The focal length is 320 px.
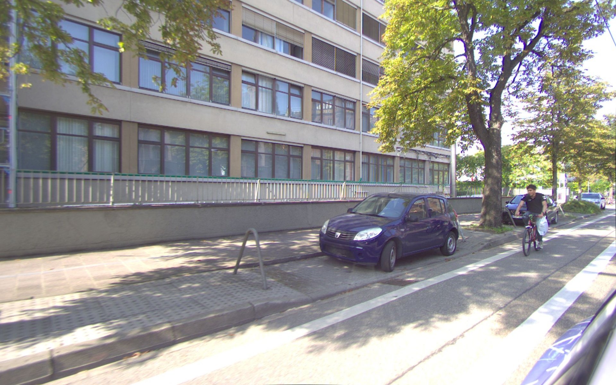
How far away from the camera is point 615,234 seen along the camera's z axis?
35.9 feet

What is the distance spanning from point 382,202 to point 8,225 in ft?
26.4

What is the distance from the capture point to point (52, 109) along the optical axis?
1366 cm

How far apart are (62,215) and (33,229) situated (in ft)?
1.72

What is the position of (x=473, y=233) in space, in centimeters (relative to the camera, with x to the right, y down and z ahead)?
(561, 143, 1055)

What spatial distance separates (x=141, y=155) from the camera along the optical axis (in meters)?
16.5

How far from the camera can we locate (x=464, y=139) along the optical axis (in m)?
14.7

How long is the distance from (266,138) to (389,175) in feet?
49.7

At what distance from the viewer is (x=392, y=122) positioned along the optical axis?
13.1m

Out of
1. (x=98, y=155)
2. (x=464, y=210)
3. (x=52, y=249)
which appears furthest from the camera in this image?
(x=464, y=210)

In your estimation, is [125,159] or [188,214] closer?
[188,214]

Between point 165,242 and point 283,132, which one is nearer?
point 165,242

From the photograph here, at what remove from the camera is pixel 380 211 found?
23.2 ft

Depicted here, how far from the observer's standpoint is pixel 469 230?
11215mm

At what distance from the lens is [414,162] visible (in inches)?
1323

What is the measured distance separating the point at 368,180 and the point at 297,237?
19.6 meters

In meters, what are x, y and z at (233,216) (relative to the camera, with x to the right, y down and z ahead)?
(-2.06, 0.76, 9.28)

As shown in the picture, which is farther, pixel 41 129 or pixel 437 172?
pixel 437 172

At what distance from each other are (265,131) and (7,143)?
1317 centimetres

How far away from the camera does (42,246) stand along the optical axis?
6.49m

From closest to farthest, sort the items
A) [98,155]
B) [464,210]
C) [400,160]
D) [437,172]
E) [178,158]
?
[98,155] < [178,158] < [464,210] < [400,160] < [437,172]

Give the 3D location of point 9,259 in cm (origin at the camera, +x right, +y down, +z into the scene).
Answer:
(-555, 128, 601)

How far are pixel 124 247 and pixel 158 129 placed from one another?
36.8 feet
